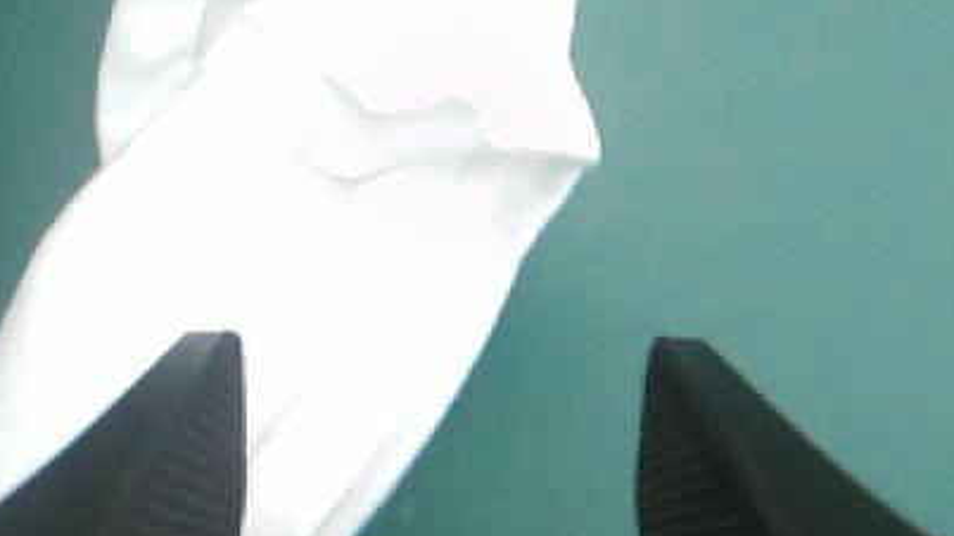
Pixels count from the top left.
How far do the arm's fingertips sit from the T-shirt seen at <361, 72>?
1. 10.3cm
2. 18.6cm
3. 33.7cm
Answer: 1
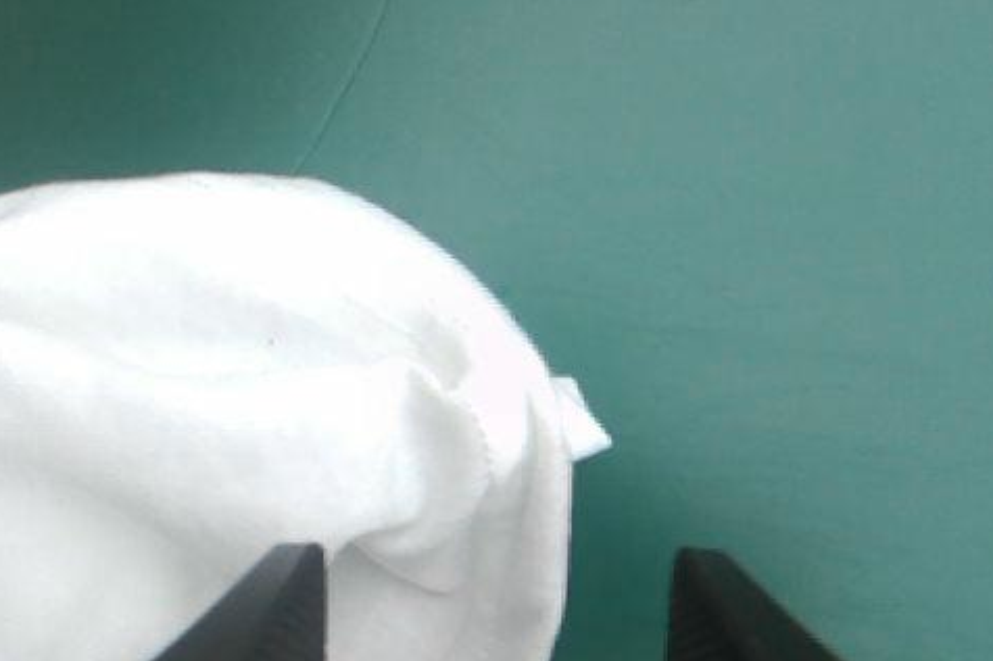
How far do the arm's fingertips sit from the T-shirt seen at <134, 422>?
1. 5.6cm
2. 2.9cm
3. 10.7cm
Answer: 1
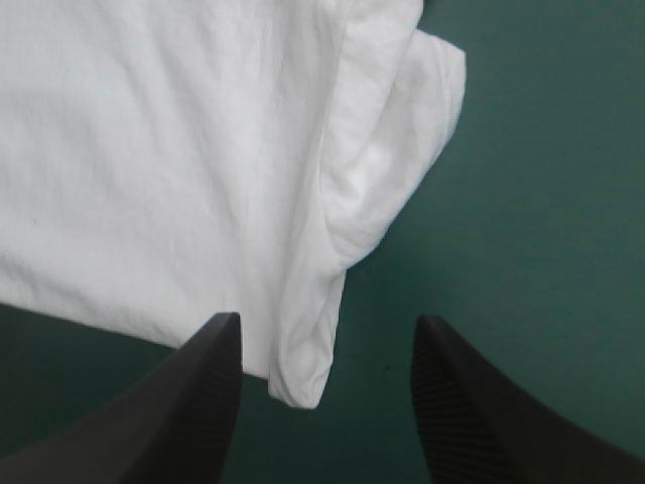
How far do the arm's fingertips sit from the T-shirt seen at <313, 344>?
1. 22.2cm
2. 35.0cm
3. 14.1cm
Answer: 3
